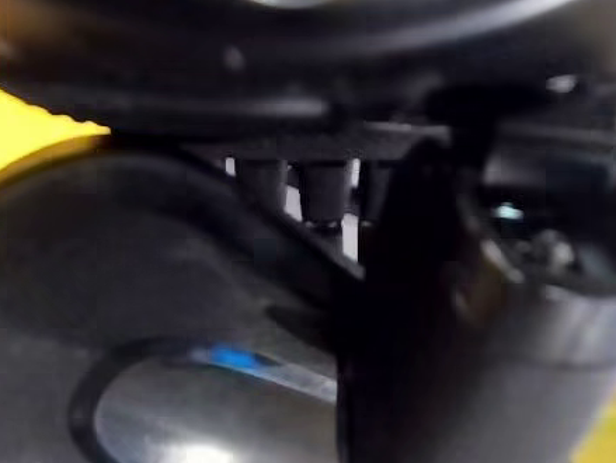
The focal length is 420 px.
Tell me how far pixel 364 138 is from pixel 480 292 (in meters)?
0.029

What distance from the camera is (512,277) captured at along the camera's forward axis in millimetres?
43

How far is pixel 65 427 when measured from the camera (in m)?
0.084

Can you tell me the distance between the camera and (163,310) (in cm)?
8.0

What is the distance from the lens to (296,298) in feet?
0.261

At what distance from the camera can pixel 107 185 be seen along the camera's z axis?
0.069 metres

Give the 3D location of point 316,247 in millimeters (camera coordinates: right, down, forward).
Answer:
(1, 3, 78)

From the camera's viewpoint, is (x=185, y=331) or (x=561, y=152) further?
(x=185, y=331)

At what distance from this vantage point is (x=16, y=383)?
0.264 ft

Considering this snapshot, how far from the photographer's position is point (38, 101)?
0.055 m

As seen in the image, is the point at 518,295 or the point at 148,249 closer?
the point at 518,295

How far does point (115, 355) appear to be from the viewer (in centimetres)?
8.2

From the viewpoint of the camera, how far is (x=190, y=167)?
2.74 inches

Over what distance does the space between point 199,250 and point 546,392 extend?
0.056m

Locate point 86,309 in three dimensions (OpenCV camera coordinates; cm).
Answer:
(-4.2, 1.5, 7.8)

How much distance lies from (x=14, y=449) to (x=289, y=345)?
6.0cm

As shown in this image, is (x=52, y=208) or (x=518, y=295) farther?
(x=52, y=208)

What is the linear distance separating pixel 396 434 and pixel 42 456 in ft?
0.240

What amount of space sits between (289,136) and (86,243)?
0.136 ft

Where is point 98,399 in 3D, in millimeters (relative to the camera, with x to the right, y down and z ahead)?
(-43, 34, 84)
